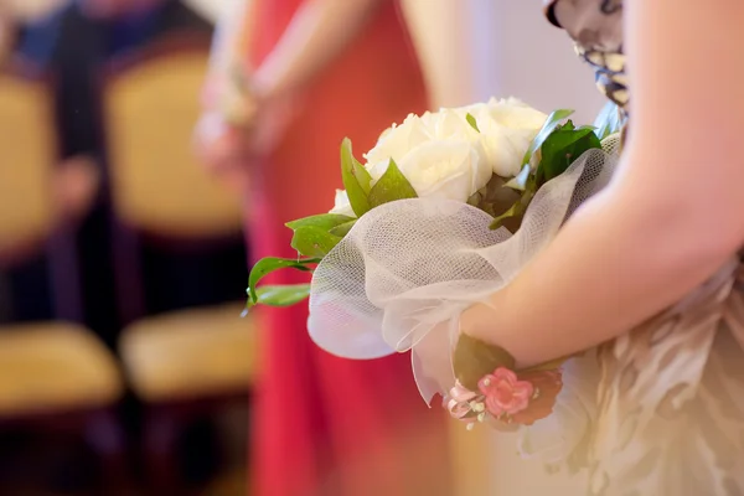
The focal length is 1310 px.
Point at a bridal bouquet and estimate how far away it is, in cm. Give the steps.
Position in the image: (447, 251)
Opposite edges: (392, 352), (521, 102)
Apparent size = √((521 − 392)² + (352 − 102)²) = 281 px
True size ≈ 20.9 cm
Depth = focal length × true size ÷ apparent size = 1310 × 20.9 ÷ 281 = 97.4 cm
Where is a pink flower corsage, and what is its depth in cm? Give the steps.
Position in the image: (507, 397)
Opposite edges: (448, 407), (562, 386)
Apparent size = √((562 − 448)² + (407 − 386)²) = 116 px
True size ≈ 8.4 cm
Depth = focal length × true size ÷ apparent size = 1310 × 8.4 ÷ 116 = 94.9 cm
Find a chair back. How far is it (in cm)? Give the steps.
Position in the image: (163, 146)
Opposite edges: (148, 50), (180, 236)
Apparent size = √((180 − 148)² + (236 − 50)²) = 189 px
True size ≈ 36.3 cm
Depth = focal length × true size ÷ apparent size = 1310 × 36.3 ÷ 189 = 251.6 cm
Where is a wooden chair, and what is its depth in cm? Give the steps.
Position in the image: (174, 220)
Opposite edges: (155, 48), (170, 484)
Apparent size = √((170 − 155)² + (484 − 48)²) = 436 px
True size ≈ 83.0 cm
Depth = focal length × true size ÷ apparent size = 1310 × 83.0 ÷ 436 = 249.4 cm
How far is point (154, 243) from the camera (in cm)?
258.8
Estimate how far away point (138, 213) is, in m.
2.533
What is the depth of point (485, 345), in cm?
93.2
